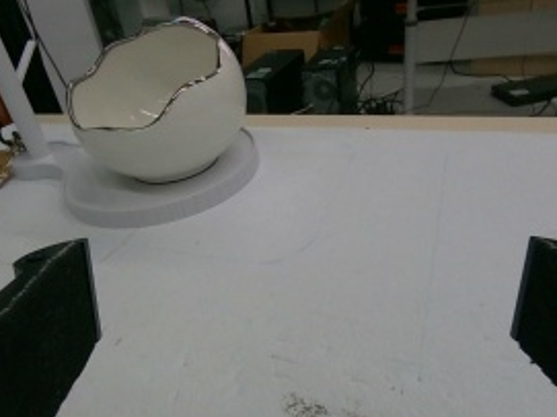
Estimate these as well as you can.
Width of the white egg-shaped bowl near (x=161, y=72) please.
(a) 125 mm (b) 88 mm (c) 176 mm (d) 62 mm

a

